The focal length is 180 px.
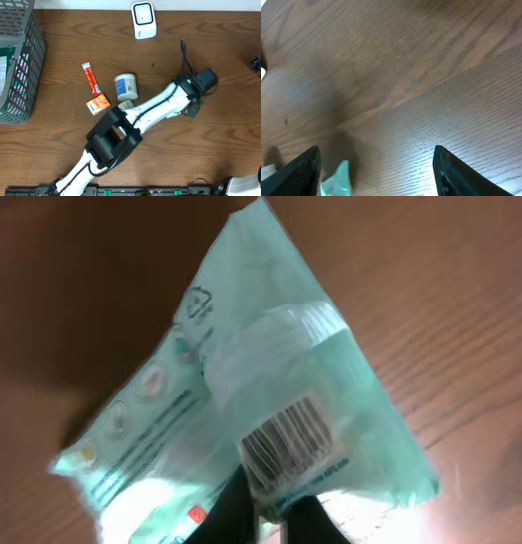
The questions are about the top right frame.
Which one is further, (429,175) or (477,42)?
(429,175)

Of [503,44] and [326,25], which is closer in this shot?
[503,44]

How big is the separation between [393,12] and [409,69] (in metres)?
0.09

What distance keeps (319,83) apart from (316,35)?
0.09 metres

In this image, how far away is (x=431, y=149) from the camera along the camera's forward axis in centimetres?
26.7

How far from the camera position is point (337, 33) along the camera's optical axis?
0.31m

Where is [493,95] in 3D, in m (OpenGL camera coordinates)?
(0.126, 0.003, -0.232)

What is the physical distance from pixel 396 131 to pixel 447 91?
9.9 cm

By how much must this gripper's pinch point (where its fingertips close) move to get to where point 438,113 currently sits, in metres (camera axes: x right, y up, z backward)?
(0.075, 0.012, -0.164)

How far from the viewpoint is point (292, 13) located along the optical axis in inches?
13.55

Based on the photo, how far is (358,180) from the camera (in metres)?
0.32

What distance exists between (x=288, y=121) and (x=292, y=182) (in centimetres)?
36.3

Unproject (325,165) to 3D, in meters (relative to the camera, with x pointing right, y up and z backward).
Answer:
(-0.135, -0.137, -0.349)

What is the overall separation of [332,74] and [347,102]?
60 mm

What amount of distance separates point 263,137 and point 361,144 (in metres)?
0.30

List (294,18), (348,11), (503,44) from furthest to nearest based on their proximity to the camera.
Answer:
(294,18), (348,11), (503,44)

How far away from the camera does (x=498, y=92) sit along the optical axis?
0.754ft

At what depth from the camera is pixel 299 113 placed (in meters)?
0.36

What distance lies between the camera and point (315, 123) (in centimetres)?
34.8

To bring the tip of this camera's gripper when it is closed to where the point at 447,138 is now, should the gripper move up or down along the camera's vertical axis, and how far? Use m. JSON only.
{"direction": "down", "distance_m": 0.023}

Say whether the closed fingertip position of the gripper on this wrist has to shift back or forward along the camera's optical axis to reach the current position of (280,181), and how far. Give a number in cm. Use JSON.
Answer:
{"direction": "back", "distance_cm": 3.3}

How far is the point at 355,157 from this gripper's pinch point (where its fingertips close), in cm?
24.3

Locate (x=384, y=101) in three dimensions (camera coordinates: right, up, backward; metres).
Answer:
(-0.012, -0.006, -0.287)

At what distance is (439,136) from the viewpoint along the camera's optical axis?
261mm

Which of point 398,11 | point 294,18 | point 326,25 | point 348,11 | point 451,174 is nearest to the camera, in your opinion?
point 451,174

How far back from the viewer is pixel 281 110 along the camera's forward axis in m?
0.38

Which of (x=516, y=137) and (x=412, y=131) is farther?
(x=412, y=131)
